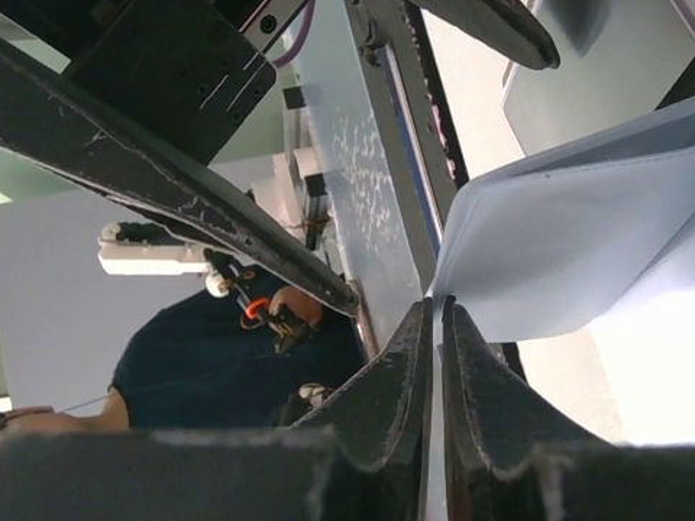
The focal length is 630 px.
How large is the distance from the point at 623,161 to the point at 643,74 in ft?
0.115

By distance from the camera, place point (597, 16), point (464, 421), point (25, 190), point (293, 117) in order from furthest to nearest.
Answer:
point (25, 190) > point (293, 117) > point (597, 16) > point (464, 421)

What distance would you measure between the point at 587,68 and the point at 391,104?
0.244 m

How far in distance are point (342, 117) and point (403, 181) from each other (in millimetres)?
194

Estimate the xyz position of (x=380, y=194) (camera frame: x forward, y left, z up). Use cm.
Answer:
(47.9, -2.6, 5.1)

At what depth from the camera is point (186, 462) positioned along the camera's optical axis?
3.4cm

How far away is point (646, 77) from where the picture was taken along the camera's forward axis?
125 mm

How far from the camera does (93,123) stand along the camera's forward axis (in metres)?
0.144

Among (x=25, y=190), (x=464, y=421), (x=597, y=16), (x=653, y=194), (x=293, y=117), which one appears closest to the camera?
(x=464, y=421)

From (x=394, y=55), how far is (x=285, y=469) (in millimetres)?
353

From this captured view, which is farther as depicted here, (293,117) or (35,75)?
(293,117)

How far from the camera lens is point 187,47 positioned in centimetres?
17.7

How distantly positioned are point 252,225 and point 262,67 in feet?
0.212

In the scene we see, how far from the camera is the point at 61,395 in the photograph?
74.58 inches

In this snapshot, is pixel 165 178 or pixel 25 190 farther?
pixel 25 190

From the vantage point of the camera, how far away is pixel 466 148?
281 millimetres

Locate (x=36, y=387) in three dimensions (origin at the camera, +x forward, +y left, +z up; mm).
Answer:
(1908, 858, -354)

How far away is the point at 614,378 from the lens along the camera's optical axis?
0.634 ft

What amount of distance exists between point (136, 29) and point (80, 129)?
4.0 cm

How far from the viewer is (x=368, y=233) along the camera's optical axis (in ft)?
1.878

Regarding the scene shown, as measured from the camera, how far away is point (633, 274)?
15.3 centimetres

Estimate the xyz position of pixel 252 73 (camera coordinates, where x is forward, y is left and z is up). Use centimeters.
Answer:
(19.1, 2.7, 5.6)

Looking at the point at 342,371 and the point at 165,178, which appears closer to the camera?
the point at 165,178
